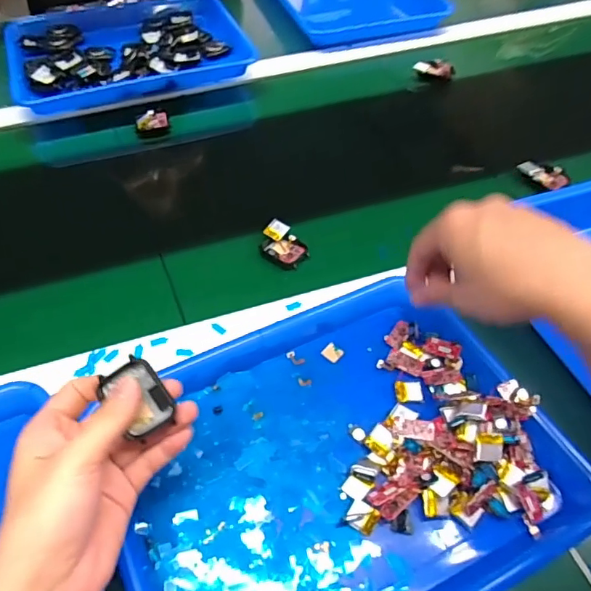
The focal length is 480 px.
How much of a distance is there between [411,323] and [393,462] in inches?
5.18

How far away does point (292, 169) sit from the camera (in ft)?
3.379

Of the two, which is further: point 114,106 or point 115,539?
point 114,106

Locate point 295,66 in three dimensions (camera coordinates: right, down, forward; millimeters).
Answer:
(-5, -327, 742)

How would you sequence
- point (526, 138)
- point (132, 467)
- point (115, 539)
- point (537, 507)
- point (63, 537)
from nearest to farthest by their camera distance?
point (63, 537), point (115, 539), point (132, 467), point (537, 507), point (526, 138)

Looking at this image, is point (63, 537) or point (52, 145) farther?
point (52, 145)

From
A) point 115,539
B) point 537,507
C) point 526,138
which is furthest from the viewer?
point 526,138

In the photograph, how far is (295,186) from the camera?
104.6 cm

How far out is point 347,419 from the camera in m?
0.393

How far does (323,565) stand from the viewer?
322 millimetres

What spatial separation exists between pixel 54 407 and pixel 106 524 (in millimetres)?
77

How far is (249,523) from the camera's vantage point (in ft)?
1.085

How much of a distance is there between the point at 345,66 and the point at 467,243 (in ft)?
1.754

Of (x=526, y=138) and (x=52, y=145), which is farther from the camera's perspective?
(x=526, y=138)

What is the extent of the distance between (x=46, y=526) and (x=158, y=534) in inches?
4.98

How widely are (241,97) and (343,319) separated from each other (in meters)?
0.453

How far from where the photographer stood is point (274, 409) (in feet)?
1.287

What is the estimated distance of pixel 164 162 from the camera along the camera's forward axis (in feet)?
2.979

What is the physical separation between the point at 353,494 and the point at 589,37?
1.016 m

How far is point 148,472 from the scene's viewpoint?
280 mm

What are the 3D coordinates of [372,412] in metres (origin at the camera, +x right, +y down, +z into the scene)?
(0.062, 0.098, 0.397)

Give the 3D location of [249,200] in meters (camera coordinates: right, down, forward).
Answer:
(-0.106, -0.202, 1.072)

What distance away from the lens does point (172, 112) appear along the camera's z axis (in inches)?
27.14
